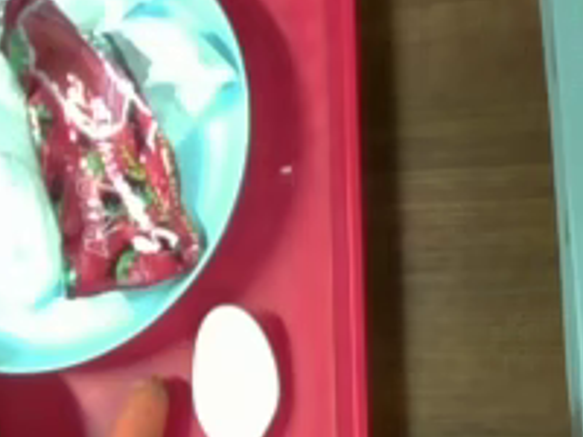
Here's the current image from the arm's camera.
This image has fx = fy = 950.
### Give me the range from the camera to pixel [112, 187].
37.9 cm.

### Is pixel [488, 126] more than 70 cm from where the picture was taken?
No.

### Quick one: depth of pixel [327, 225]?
36.4 cm.

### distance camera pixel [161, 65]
37.9 cm.

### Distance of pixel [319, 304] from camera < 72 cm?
Yes.

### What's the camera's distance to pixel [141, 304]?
37.7 cm.

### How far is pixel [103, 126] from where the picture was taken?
38.1 cm.

